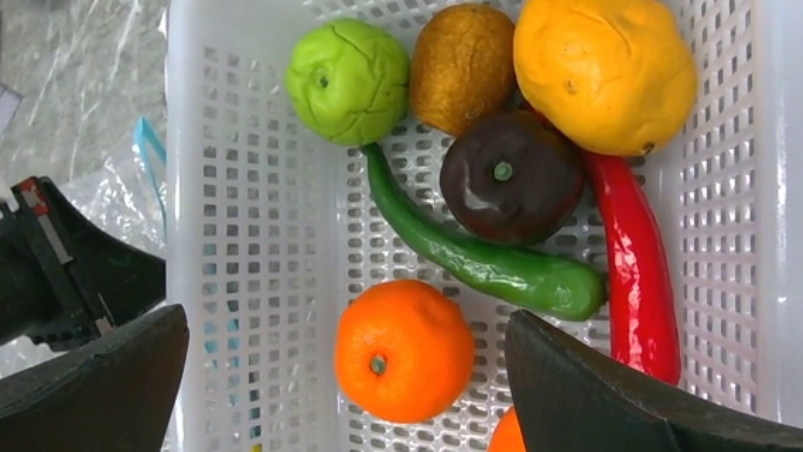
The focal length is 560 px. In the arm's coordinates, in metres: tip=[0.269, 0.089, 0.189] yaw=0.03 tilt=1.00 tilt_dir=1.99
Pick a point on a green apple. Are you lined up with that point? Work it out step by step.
Green apple: at (348, 71)
Spot straight below the gripper: (504, 292)
Gap right in the picture ≈ -0.067 m
Gap up in the picture ≈ 0.110 m
Picture right, in the arm's axes = (cos(yaw), sin(yaw)) = (cos(0.03), sin(0.03)) = (1.000, 0.030)
Picture up, in the arm's axes = (-sin(yaw), cos(yaw)) = (-0.030, 1.000)
Move = gap right * picture right + gap up * picture up = -0.067 * (1.000, 0.030) + 0.110 * (-0.030, 1.000) = (-0.070, 0.108) m
New position = tip + move = (0.269, 0.089) + (-0.070, 0.108) = (0.199, 0.197) m
Length of the move = sqrt((-0.070)^2 + 0.108^2) = 0.129 m
Lined up (within 0.02 m)? 0.129 >= 0.02, so no
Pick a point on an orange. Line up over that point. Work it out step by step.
Orange: at (405, 349)
Spot straight below the gripper: (504, 292)
Gap right in the picture ≈ -0.041 m
Gap up in the picture ≈ -0.028 m
Picture right, in the arm's axes = (cos(yaw), sin(yaw)) = (cos(0.03), sin(0.03)) = (1.000, 0.030)
Picture up, in the arm's axes = (-sin(yaw), cos(yaw)) = (-0.030, 1.000)
Move = gap right * picture right + gap up * picture up = -0.041 * (1.000, 0.030) + (-0.028) * (-0.030, 1.000) = (-0.040, -0.029) m
New position = tip + move = (0.269, 0.089) + (-0.040, -0.029) = (0.229, 0.060) m
Length of the move = sqrt((-0.040)^2 + (-0.029)^2) = 0.049 m
Lined up before moving (within 0.02 m)? 0.049 >= 0.02, so no
